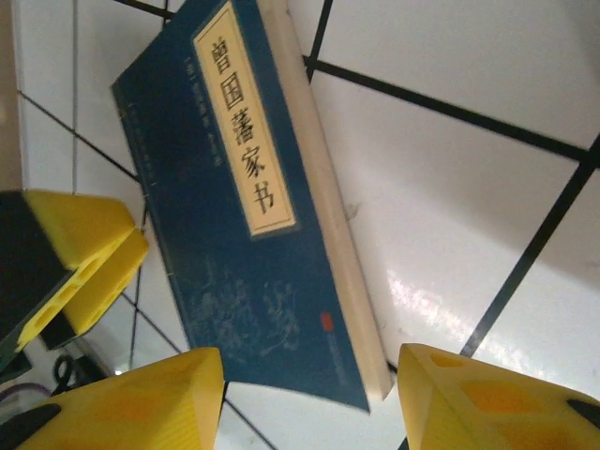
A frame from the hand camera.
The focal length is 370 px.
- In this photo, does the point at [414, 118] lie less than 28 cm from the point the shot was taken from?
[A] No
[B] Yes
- B
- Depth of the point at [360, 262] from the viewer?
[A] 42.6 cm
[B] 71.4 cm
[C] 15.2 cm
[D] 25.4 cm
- C
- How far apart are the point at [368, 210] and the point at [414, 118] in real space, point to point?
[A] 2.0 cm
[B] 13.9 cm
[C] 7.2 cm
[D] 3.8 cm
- D
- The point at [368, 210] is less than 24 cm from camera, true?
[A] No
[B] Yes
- B
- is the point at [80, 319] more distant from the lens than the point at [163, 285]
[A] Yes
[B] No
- B
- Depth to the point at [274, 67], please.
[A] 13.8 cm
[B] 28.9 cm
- A
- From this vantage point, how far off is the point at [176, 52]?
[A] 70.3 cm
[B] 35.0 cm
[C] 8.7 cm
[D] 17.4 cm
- D
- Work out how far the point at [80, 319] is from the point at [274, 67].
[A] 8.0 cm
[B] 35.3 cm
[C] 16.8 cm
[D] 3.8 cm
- C
